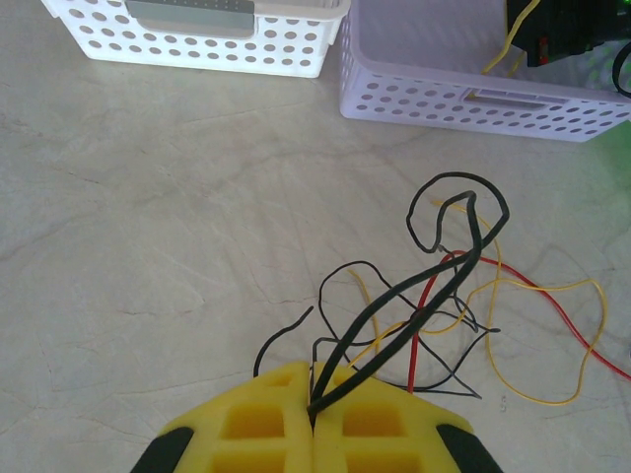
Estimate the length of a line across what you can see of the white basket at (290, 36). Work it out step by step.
True span ≈ 19.3 cm
Opposite edges: (75, 38), (334, 38)
Span in the image = 334 − 75 = 259 px
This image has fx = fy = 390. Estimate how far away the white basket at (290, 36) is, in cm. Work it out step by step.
Distance = focal length × true span / span in the image = 390 × 19.3 / 259 = 29.1 cm
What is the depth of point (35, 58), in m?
0.307
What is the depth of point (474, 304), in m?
0.306
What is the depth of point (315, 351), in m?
0.280
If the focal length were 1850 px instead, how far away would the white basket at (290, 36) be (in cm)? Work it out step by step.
Distance = focal length × true span / span in the image = 1850 × 19.3 / 259 = 137.9 cm
